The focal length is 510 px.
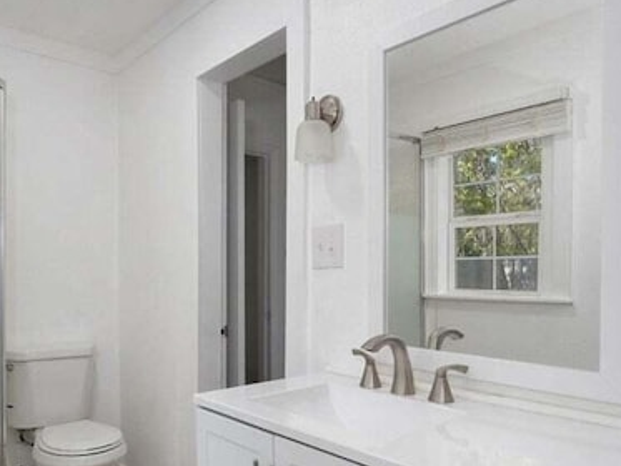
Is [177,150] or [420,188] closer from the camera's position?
[420,188]

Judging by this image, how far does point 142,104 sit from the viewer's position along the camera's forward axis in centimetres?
268

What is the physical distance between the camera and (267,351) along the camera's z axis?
332 centimetres

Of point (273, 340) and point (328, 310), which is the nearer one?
point (328, 310)

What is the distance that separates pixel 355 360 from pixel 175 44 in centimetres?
173

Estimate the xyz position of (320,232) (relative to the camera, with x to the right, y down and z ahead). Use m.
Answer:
(0.03, 0.00, 1.69)

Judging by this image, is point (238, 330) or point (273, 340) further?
point (273, 340)

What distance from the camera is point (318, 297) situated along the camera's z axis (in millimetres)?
1690

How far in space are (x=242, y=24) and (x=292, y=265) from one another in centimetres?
99

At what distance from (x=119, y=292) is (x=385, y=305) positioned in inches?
73.3

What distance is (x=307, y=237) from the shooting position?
1.74 m

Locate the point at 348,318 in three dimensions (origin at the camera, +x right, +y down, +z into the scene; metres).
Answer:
(0.11, 0.27, 1.59)

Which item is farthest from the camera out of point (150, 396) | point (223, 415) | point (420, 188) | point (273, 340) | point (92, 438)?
point (273, 340)

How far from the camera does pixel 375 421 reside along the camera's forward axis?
133 cm

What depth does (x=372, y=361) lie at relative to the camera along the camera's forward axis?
1.42m

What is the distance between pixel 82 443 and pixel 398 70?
1.85 metres

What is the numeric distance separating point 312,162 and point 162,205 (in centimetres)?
108

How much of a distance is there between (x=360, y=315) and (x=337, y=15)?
942 millimetres

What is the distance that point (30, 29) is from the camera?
99.9 inches

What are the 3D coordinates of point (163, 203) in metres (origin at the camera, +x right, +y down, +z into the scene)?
(-0.72, -0.14, 2.45)

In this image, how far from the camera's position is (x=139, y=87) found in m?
2.72

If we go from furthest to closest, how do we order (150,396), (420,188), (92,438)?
1. (150,396)
2. (92,438)
3. (420,188)

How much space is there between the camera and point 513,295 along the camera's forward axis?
1275mm
